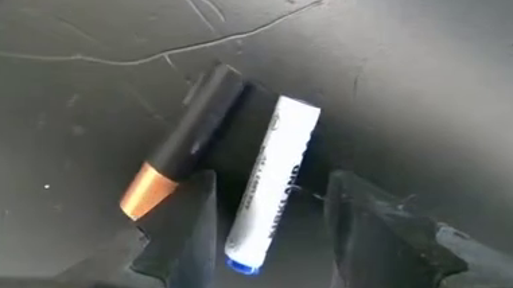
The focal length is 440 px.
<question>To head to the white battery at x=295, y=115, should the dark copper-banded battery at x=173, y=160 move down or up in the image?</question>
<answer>up</answer>
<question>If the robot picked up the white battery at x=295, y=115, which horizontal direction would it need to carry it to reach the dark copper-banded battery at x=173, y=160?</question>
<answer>left</answer>
